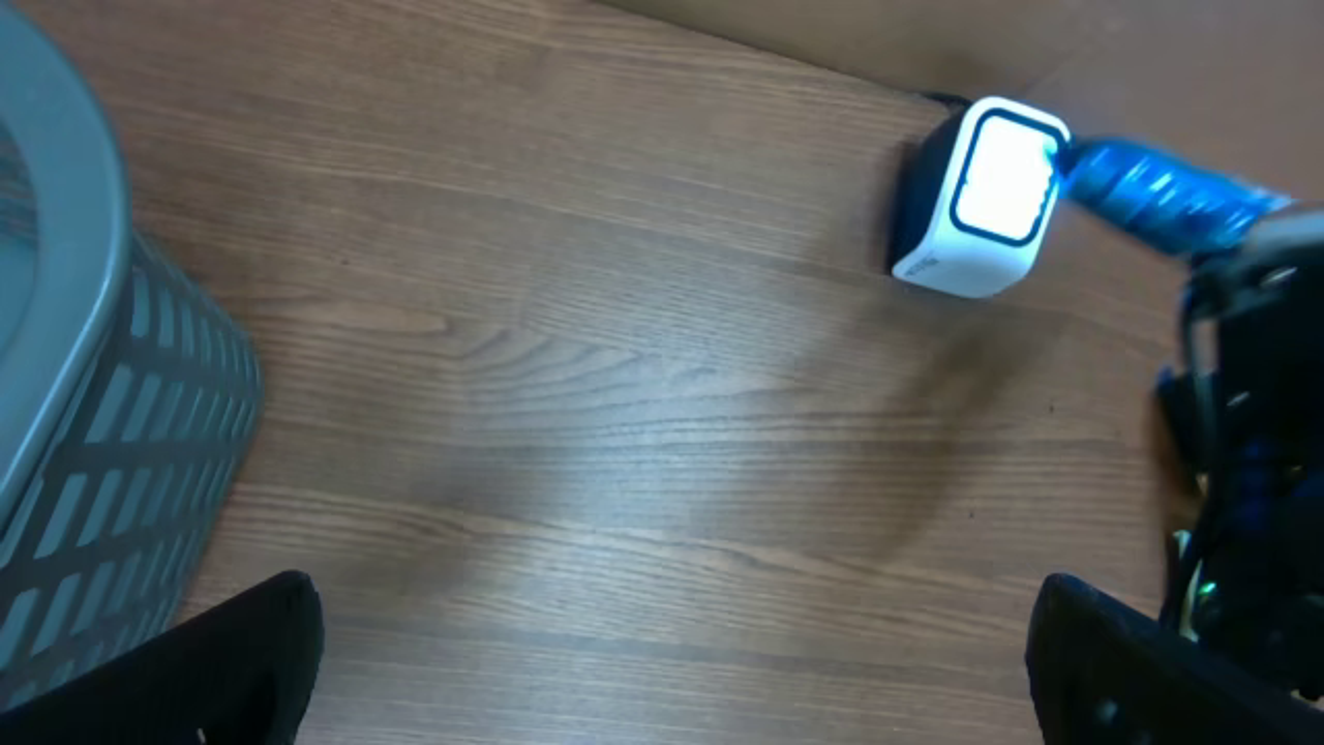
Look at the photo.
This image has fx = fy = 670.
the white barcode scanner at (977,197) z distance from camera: 18 inches
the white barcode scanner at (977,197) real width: 4 inches
